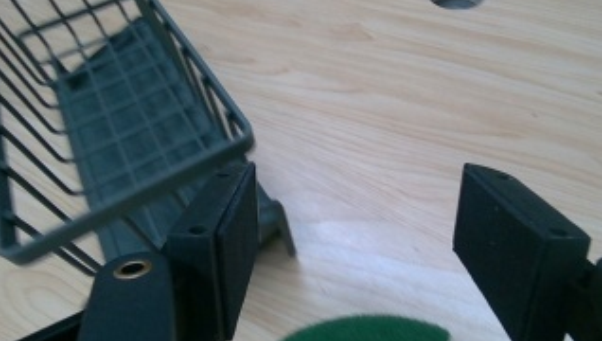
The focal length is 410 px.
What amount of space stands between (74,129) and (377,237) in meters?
0.218

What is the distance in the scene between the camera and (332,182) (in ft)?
0.858

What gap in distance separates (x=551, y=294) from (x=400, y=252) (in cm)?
15.8

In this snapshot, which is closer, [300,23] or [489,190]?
[489,190]

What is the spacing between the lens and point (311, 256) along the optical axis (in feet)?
0.763

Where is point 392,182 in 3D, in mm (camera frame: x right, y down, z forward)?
(58, 8, 255)

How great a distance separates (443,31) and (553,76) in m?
0.095

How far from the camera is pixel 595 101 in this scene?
27.3 centimetres

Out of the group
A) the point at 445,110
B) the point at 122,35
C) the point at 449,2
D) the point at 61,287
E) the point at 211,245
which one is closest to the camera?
the point at 211,245

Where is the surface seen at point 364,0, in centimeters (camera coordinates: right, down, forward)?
(6.0, -15.8, 38.4)

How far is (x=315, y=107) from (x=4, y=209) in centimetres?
20.3

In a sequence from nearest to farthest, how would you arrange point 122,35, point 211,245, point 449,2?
point 211,245 → point 122,35 → point 449,2

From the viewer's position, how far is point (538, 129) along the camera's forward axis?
265 millimetres

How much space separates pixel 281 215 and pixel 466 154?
0.136 meters

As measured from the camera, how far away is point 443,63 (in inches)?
12.46

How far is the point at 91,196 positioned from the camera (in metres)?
0.257

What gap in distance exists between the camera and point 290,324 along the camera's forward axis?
0.211 metres

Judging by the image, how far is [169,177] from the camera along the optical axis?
14.4cm

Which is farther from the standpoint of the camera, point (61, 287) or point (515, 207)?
point (61, 287)

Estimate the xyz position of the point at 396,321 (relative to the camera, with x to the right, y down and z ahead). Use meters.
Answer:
(0.042, 0.066, 0.176)

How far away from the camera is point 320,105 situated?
30.6cm

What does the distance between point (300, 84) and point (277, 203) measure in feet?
0.504

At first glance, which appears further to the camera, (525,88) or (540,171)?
(525,88)
